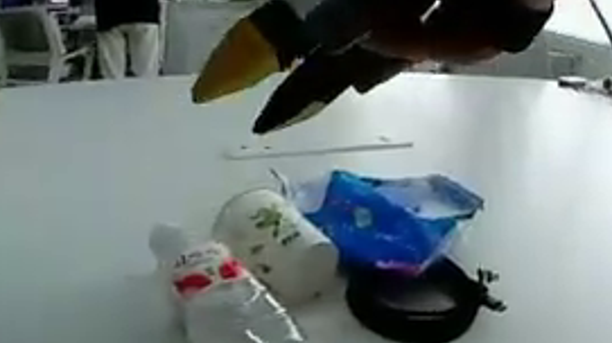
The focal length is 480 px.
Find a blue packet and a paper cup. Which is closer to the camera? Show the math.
Blue packet: at (385, 217), depth ≈ 40.7 cm
Paper cup: at (274, 244), depth ≈ 34.2 cm
Depths: 34.2 < 40.7
Closer to the camera: paper cup
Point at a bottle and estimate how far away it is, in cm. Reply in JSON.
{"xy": [224, 328], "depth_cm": 26.2}
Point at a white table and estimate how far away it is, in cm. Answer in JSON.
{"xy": [21, 294], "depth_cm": 32.2}
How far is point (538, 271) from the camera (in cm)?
40.6
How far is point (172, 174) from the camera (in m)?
0.570
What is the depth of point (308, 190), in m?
0.527
